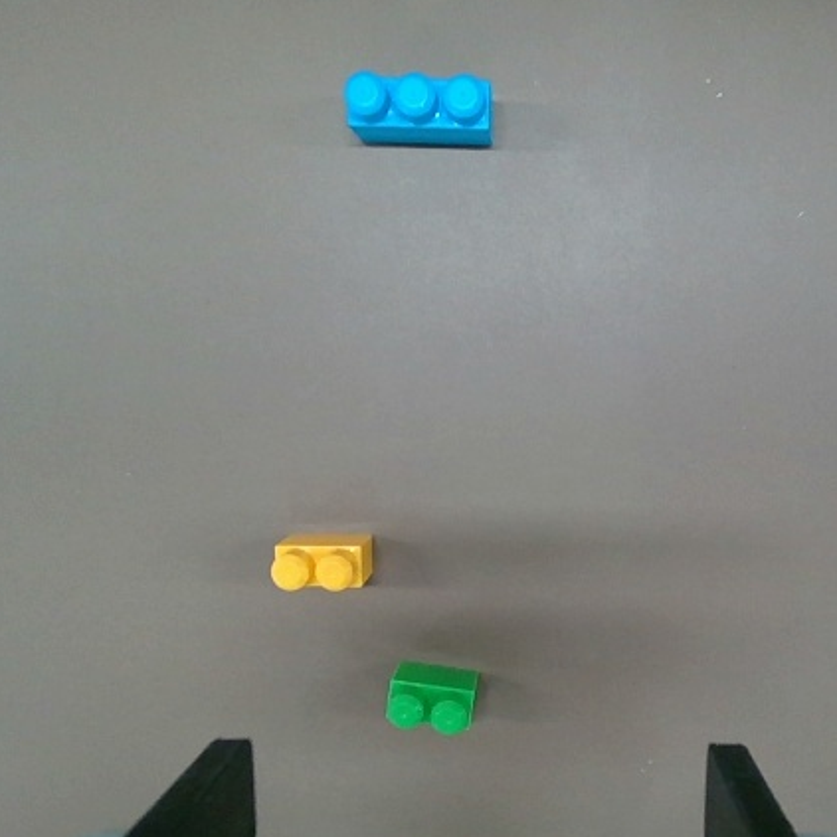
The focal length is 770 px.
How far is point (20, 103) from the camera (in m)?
0.536
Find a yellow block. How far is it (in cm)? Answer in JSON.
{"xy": [331, 560], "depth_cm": 52.8}
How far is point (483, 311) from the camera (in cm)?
55.9
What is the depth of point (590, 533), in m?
0.583
